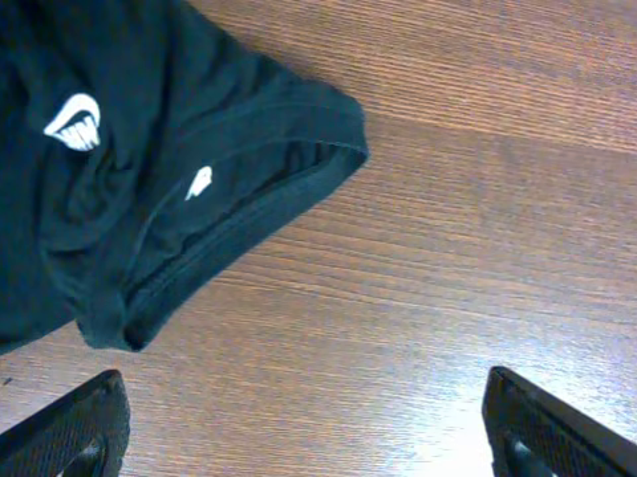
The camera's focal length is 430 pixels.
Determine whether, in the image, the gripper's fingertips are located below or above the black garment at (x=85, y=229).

In the image, the gripper's fingertips are below the black garment at (x=85, y=229).

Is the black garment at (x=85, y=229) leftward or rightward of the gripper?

Confirmed: left.

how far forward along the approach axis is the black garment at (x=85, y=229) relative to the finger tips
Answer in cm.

11.9 centimetres or so.

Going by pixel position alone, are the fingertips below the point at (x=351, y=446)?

No.

